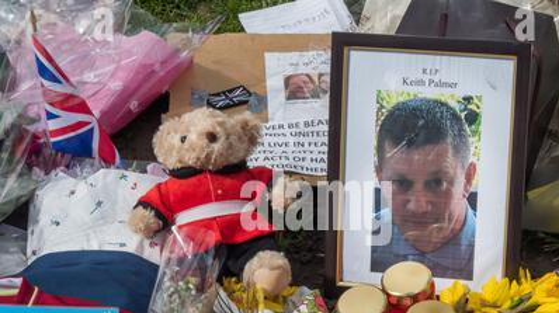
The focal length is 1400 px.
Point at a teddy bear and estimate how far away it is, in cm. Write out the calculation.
Location: (216, 195)
Endpoints: (174, 117), (271, 295)
Size in pixels = √((271 - 174)² + (295 - 117)²) = 203 px
True size ≈ 25.2 cm
Distance = focal length × true size / size in pixels = 1400 × 25.2 / 203 = 173.8 cm
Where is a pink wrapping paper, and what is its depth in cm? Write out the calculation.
Location: (104, 72)
Endpoints: (14, 66), (186, 69)
Size in pixels = √((186 - 14)² + (69 - 66)²) = 172 px
True size ≈ 25.2 cm
Distance = focal length × true size / size in pixels = 1400 × 25.2 / 172 = 205.1 cm
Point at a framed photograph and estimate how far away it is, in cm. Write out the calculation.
Location: (427, 157)
Endpoints: (413, 258), (438, 40)
Size in pixels = √((438 - 413)² + (258 - 40)²) = 219 px
True size ≈ 27.4 cm
Distance = focal length × true size / size in pixels = 1400 × 27.4 / 219 = 175.2 cm
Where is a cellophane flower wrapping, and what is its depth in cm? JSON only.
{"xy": [179, 302], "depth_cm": 157.0}
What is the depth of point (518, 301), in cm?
163.8
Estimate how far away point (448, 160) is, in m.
1.744
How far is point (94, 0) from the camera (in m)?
2.186
